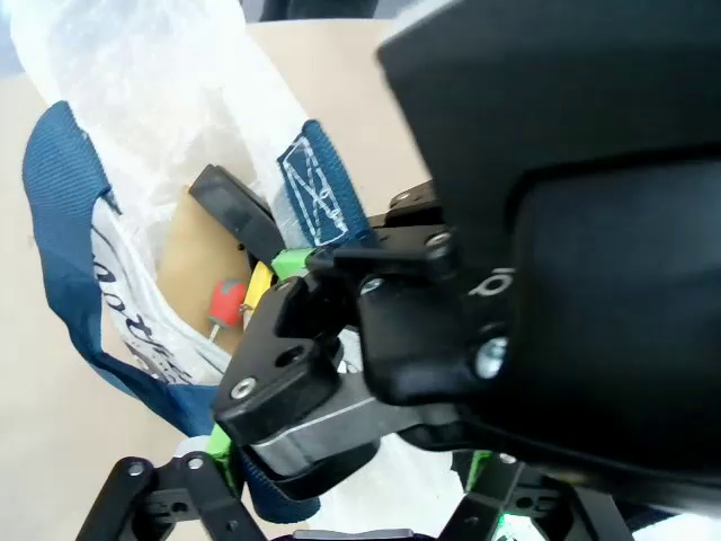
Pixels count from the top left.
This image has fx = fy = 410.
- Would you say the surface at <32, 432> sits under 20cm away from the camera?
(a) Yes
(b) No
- (b)
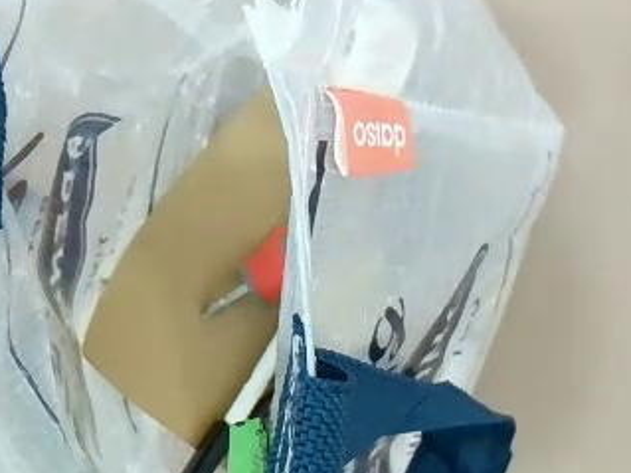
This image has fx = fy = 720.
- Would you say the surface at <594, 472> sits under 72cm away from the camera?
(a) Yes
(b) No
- (a)
